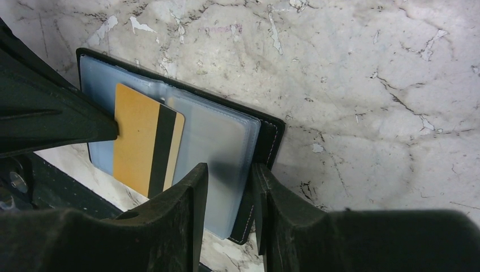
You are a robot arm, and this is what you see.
Moving forward 0.014 m along where it's aimed, does the hand stay short of the gold credit card? Return a boolean.
True

Moving forward 0.022 m along where it's aimed, does the hand stay short of the black card holder @ (272, 127)? Return a boolean.
False

Is the pointing axis of your fingers within 0.05 m of the black card holder @ (272, 127)? Return a boolean.
True

